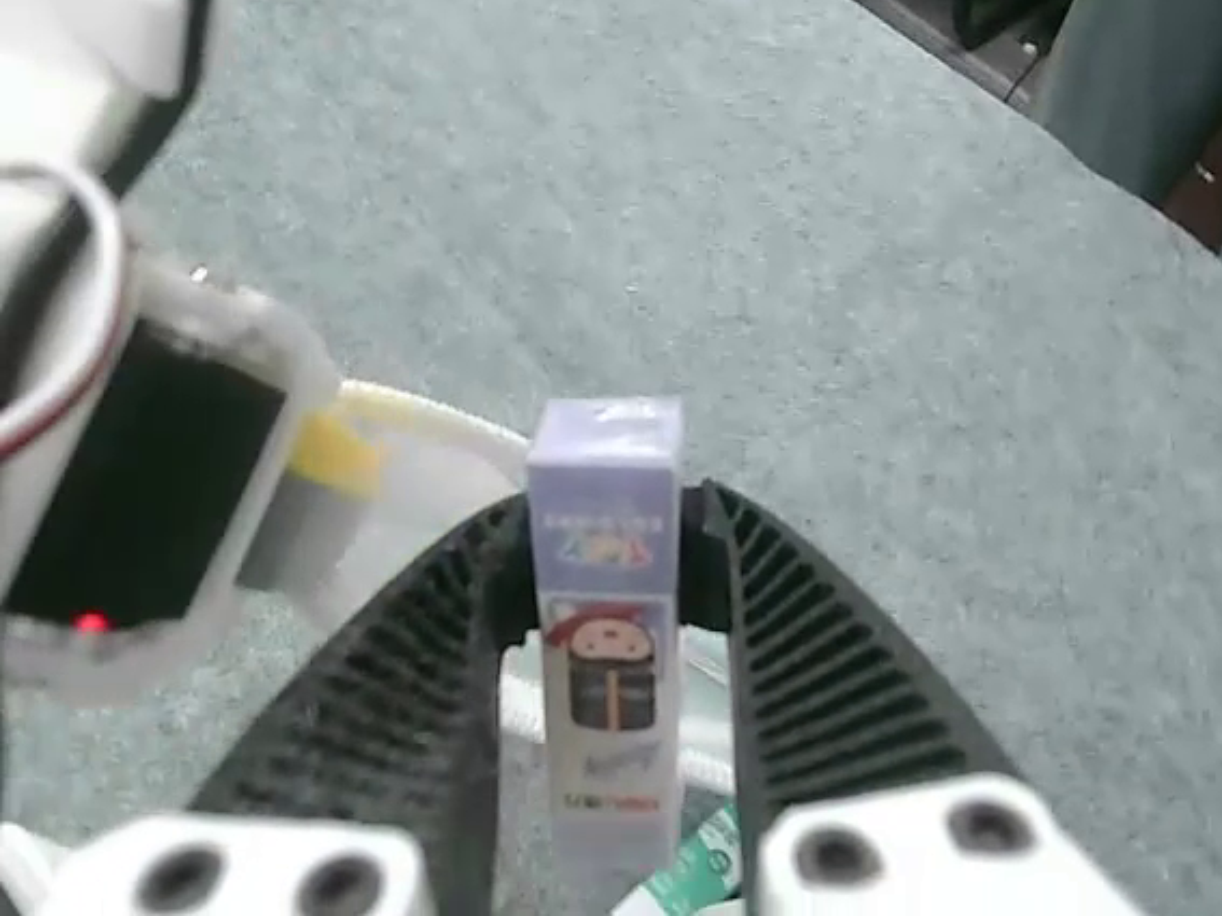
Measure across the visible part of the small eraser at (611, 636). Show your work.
Real span ~ 1.7 cm
Endpoints: (544, 636), (677, 636)
Apparent span = 677 - 544 = 133 px
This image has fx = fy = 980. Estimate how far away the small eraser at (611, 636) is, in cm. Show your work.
Depth = focal length * real span / apparent span = 980 * 1.7 / 133 = 12.5 cm
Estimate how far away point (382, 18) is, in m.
0.532
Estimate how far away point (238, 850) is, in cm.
7.3
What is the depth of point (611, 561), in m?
0.121
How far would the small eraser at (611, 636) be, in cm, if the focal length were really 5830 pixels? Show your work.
Depth = focal length * real span / apparent span = 5830 * 1.7 / 133 = 74.5 cm
